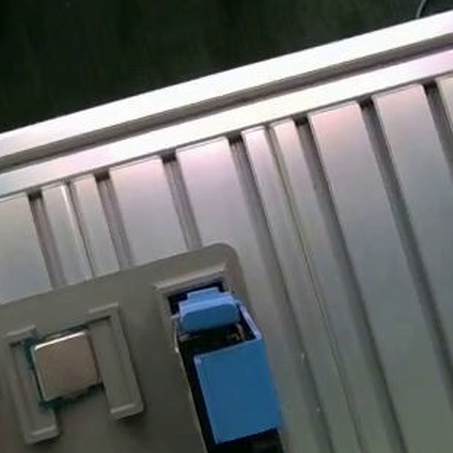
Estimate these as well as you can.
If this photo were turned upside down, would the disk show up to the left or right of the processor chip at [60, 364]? left
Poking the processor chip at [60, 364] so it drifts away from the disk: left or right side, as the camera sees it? right
